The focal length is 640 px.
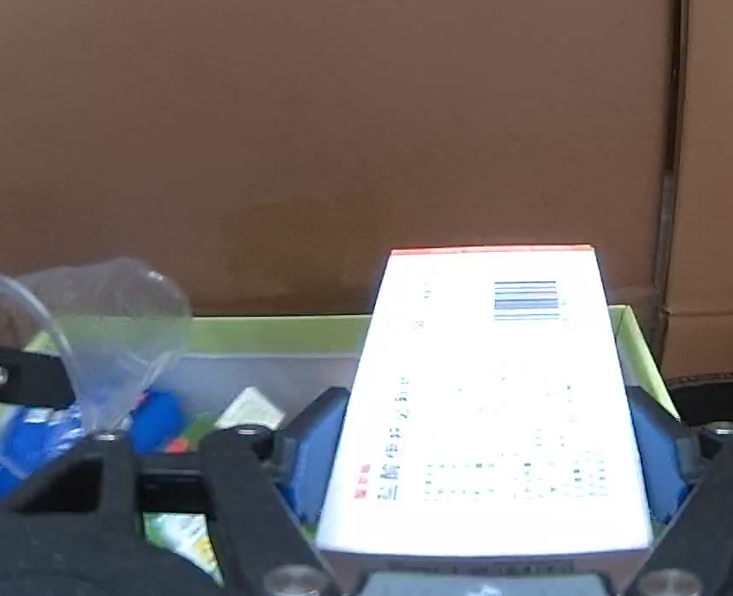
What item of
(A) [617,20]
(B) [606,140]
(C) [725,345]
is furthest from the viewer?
(C) [725,345]

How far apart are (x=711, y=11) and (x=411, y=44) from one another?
12.4 cm

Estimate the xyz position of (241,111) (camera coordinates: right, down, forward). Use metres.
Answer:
(-0.054, -0.077, 0.258)

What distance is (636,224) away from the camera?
0.265 metres

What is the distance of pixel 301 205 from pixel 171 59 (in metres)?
0.086

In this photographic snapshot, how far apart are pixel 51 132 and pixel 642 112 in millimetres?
267

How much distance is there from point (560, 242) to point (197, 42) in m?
0.180

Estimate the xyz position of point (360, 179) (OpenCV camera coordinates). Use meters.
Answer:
(-0.003, -0.050, 0.267)

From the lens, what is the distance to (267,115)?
0.845 feet

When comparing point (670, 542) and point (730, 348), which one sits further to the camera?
point (730, 348)

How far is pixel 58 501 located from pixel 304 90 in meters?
0.205

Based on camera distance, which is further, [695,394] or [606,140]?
[695,394]

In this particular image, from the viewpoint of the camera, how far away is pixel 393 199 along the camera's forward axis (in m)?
0.270

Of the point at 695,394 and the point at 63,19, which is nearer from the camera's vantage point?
the point at 63,19

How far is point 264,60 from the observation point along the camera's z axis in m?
0.247

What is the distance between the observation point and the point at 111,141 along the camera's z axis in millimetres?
268

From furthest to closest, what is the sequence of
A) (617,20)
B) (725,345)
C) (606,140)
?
(725,345) > (606,140) > (617,20)

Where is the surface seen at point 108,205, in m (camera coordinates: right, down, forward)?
(-0.123, -0.041, 0.283)

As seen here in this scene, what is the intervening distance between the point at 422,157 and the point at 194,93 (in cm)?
10.2

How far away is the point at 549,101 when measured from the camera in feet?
0.802

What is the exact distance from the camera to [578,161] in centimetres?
25.5

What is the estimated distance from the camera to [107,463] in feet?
0.278

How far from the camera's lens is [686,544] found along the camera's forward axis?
2.39 inches
